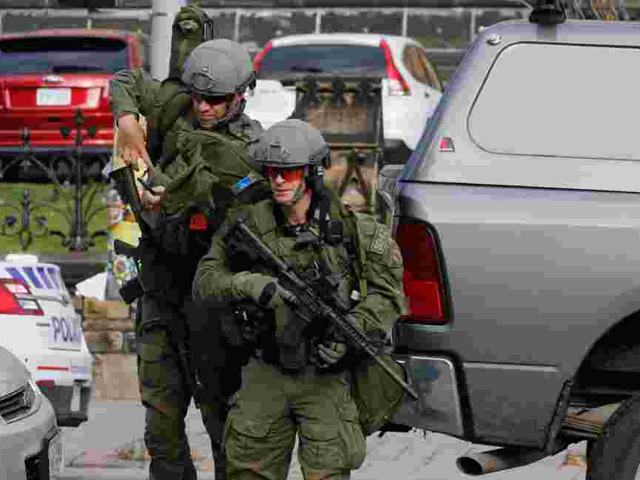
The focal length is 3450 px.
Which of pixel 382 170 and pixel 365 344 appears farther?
pixel 382 170

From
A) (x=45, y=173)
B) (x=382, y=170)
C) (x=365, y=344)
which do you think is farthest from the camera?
(x=45, y=173)

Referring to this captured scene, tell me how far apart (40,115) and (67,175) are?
4.91 metres

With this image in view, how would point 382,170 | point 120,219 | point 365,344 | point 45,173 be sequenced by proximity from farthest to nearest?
point 45,173 → point 120,219 → point 382,170 → point 365,344

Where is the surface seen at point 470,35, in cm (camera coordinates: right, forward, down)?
(254, 5807, -344)

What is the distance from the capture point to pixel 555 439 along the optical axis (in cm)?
1314

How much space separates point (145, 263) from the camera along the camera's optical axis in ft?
47.8

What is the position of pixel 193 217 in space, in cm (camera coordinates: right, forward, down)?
(-50, 1375, -9)

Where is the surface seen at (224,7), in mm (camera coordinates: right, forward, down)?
(-1660, 60057, -4047)

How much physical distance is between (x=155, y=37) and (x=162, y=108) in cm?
429

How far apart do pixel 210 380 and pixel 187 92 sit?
1.28 meters

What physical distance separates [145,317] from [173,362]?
0.23 m

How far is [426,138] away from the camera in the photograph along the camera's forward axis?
43.2 ft

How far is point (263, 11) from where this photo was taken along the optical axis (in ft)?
196

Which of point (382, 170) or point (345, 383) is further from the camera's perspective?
point (382, 170)

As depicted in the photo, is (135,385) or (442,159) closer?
(442,159)

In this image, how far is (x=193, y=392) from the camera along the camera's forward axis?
14.4 meters

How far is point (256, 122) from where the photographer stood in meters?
14.3

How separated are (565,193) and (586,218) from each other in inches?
6.9

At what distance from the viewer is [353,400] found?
12.6 metres

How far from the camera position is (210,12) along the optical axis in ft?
194

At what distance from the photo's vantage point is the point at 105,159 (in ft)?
96.5

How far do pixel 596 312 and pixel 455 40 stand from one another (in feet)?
151
